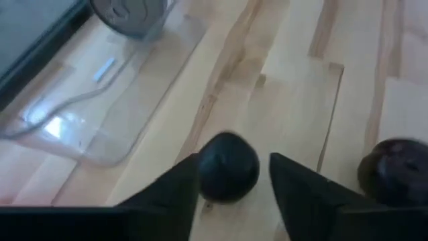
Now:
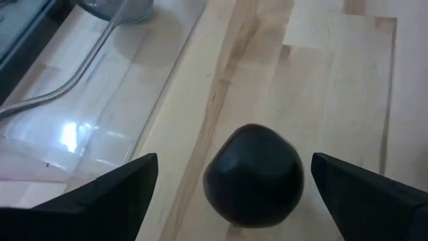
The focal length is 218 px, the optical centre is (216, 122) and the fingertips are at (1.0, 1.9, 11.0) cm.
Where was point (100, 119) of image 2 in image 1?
[108, 115]
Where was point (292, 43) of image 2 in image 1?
[268, 74]
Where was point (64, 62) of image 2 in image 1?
[80, 64]
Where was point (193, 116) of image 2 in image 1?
[185, 120]
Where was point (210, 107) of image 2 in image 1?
[199, 114]
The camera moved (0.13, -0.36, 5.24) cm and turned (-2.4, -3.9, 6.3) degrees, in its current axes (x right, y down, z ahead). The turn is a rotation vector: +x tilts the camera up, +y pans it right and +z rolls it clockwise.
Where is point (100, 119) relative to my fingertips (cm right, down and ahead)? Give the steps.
In image 1: (108, 115)
Lens distortion: small
Without the rotation = (108, 115) rotated by (2.4, 3.9, -6.3) degrees = (125, 117)
Parallax in x = 125 - 100 = 25 px
Pixels from centre = 125 - 216 = -91 px
Depth = (focal length * move right - pixels from centre * move ahead) / parallax = (218 * 0.13 - (-91) * 5.24) / 25 = (28.34 - (-476.84)) / 25 = 505.18 / 25 = 20.2 cm
Right of the camera ≈ -10.9 cm
Down from the camera ≈ -0.3 cm
From the fingertips = (right, down, depth) - fingertips = (-10.9, -0.3, 20.2) - (1.0, 1.9, 11.0) = (-11.9, -2.2, 9.2) cm
Is that point where the fingertips would close? no
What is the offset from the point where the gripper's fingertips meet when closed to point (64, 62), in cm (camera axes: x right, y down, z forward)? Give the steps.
In image 1: (80, 64)
Lens distortion: small
Without the rotation = (80, 64) rotated by (2.4, 3.9, -6.3) degrees = (93, 71)
Parallax in x = 93 - 64 = 29 px
Pixels from centre = 93 - 216 = -123 px
Depth = (focal length * move right - pixels from centre * move ahead) / parallax = (218 * 0.13 - (-123) * 5.24) / 29 = (28.34 - (-644.52)) / 29 = 672.86 / 29 = 23.2 cm
Right of the camera ≈ -16.4 cm
Down from the camera ≈ -6.5 cm
From the fingertips = (right, down, depth) - fingertips = (-16.4, -6.5, 23.2) - (1.0, 1.9, 11.0) = (-17.4, -8.4, 12.2) cm
Is that point where the fingertips would close? no
